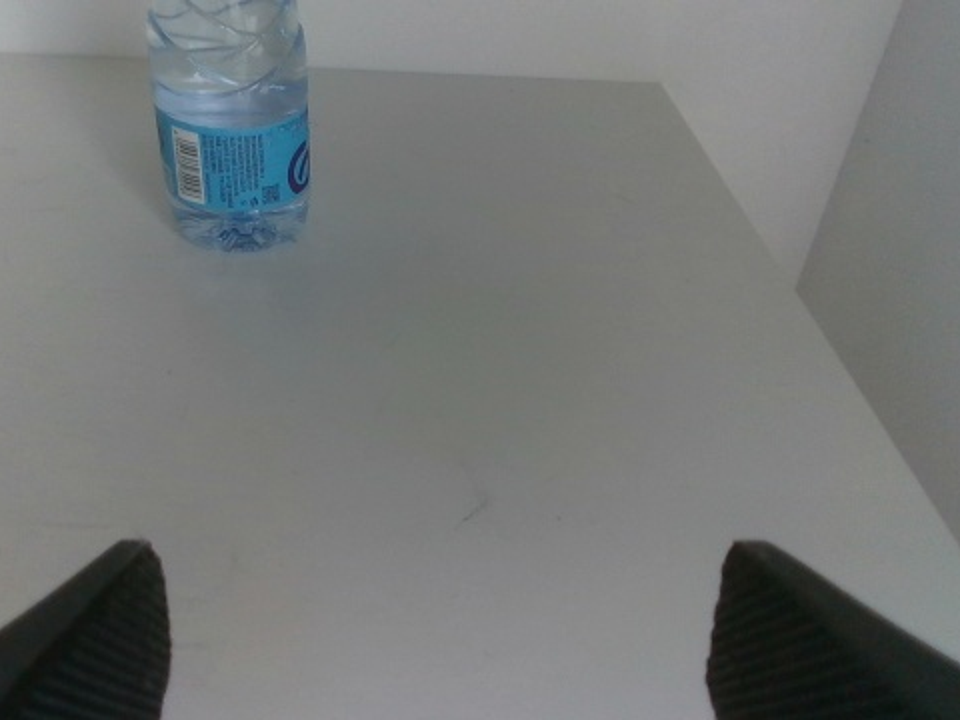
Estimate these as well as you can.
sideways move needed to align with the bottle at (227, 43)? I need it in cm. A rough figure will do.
8 centimetres left

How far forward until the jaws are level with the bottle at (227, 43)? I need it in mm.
Approx. 286 millimetres

